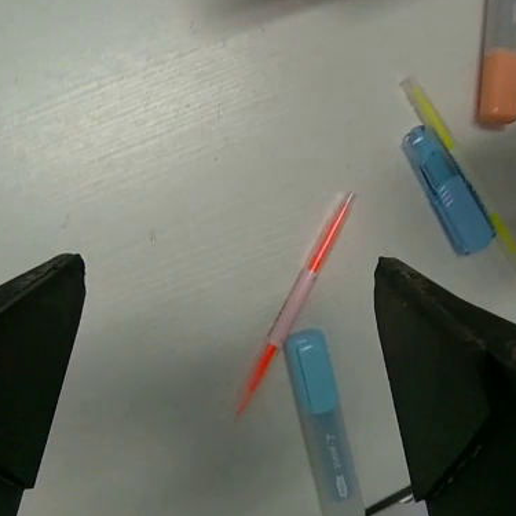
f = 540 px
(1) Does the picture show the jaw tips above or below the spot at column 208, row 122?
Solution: Below
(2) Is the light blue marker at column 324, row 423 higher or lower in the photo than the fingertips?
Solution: Lower
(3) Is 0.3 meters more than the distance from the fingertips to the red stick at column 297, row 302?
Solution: Yep
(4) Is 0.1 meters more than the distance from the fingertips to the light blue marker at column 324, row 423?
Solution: Nope
